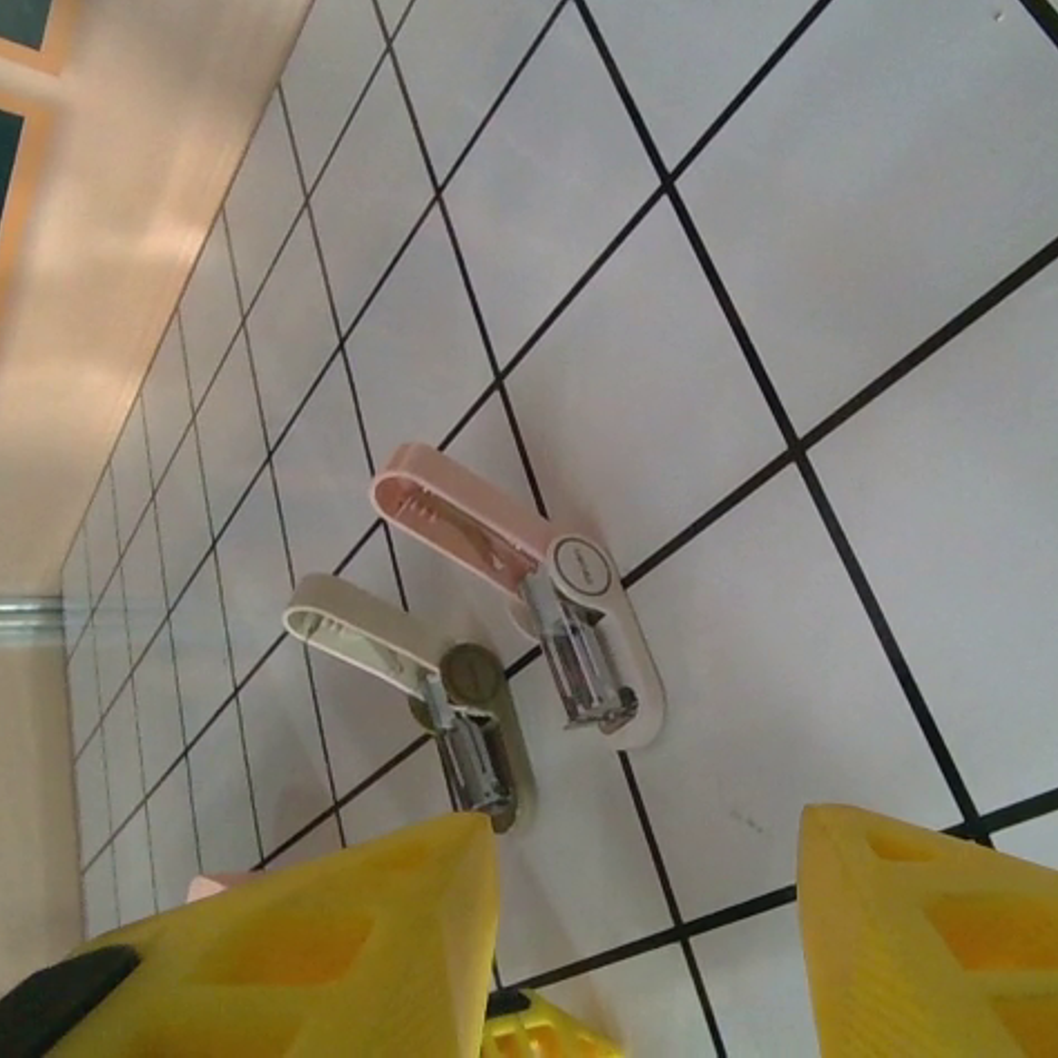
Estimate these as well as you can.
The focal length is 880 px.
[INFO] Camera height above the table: 7.5 inches
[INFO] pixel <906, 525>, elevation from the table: 0.0 inches
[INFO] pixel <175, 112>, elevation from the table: 1.7 inches
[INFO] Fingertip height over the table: 4.9 inches
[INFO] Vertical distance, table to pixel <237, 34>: 1.1 inches
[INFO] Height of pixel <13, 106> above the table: 4.6 inches
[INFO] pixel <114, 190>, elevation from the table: 2.3 inches
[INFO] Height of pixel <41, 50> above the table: 4.3 inches
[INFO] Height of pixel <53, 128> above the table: 3.8 inches
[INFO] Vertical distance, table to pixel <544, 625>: 0.9 inches
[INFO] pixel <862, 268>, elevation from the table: 0.0 inches
